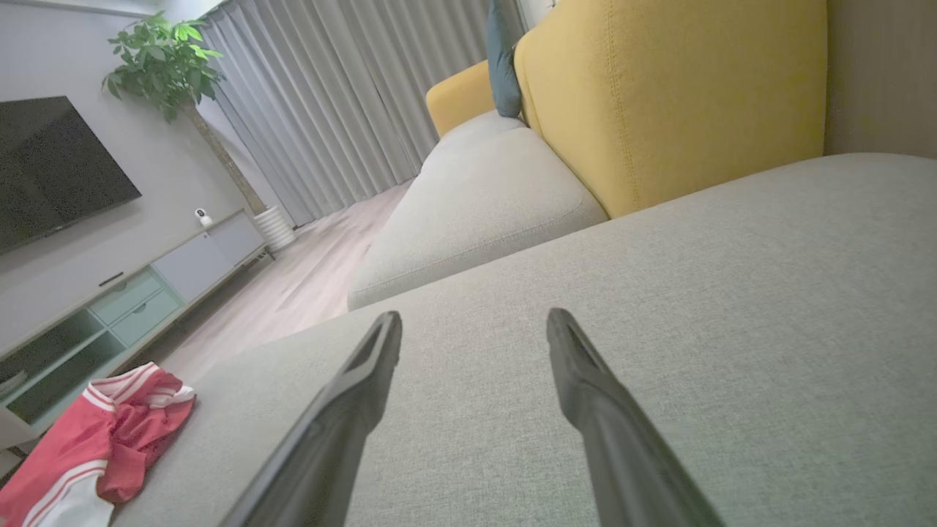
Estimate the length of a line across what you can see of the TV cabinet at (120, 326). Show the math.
Physical span ≈ 36.1 cm
Edge pixels: (95, 296), (140, 351)
Span in pixels = √((140 − 95)² + (351 − 296)²) = 71 px
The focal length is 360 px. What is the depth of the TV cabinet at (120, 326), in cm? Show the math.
Depth = focal length × physical span / span in pixels = 360 × 36.1 / 71 = 183.0 cm
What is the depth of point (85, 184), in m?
2.154
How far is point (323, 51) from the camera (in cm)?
333.5
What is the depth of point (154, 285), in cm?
213.0
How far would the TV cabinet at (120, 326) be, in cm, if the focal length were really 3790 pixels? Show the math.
Depth = focal length × physical span / span in pixels = 3790 × 36.1 / 71 = 1927.0 cm
